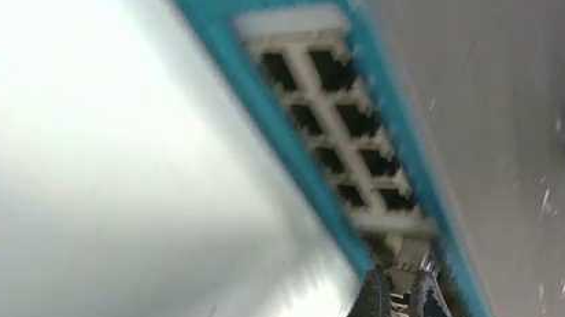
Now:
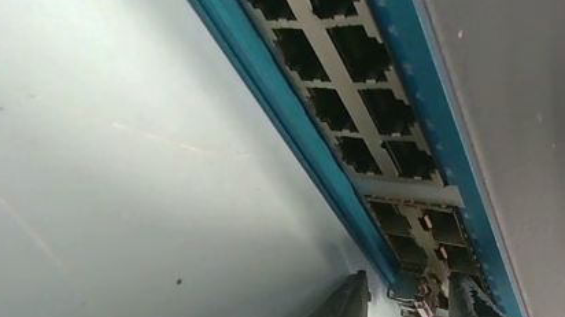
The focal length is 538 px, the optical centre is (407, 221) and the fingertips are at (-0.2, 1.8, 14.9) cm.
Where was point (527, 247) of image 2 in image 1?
[496, 270]
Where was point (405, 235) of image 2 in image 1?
[392, 261]
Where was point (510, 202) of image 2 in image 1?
[479, 231]
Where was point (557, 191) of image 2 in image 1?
[523, 221]
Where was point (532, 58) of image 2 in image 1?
[492, 111]
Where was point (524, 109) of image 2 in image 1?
[489, 155]
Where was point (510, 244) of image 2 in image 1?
[480, 267]
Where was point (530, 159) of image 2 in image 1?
[495, 195]
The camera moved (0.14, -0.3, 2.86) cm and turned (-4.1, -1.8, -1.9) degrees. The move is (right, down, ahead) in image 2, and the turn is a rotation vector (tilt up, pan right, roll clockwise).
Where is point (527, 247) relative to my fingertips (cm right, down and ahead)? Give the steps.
Same point in image 1: (496, 270)
Lens distortion: small
Corrected for the turn = (496, 270) rotated by (4.1, 1.8, 1.9) degrees = (512, 235)
Shift in x = 512 - 527 = -15 px
Pixels from centre = 512 - 407 = 105 px
Depth = (focal length × move right - pixels from centre × move ahead) / shift = (538 × 0.14 - 105 × 2.86) / (-15) = (75.32 - 300.3) / (-15) = -224.98 / (-15) = 15.0 cm
Right of the camera = (x - centre x) × depth / focal length = (527 - 407) × 15.0 / 538 = 3.3 cm
Down from the camera = (y - centre y) × depth / focal length = (247 - 221) × 15.0 / 538 = 0.7 cm
Offset = (right, down, depth) - fingertips = (3.3, 0.7, 15.0) - (-0.2, 1.8, 14.9) = (3.5, -1.1, 0.1) cm
Between the fingers? maybe
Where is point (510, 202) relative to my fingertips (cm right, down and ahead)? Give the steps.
Same point in image 1: (479, 231)
Lens distortion: small
Corrected for the turn = (479, 231) rotated by (4.1, 1.8, 1.9) degrees = (497, 195)
Shift in x = 497 - 510 = -13 px
Pixels from centre = 497 - 407 = 90 px
Depth = (focal length × move right - pixels from centre × move ahead) / shift = (538 × 0.14 - 90 × 2.86) / (-13) = (75.32 - 257.4) / (-13) = -182.08 / (-13) = 14.0 cm
Right of the camera = (x - centre x) × depth / focal length = (510 - 407) × 14.0 / 538 = 2.7 cm
Down from the camera = (y - centre y) × depth / focal length = (202 - 221) × 14.0 / 538 = -0.5 cm
Offset = (right, down, depth) - fingertips = (2.7, -0.5, 14.0) - (-0.2, 1.8, 14.9) = (2.9, -2.3, -0.9) cm
Between the fingers? no
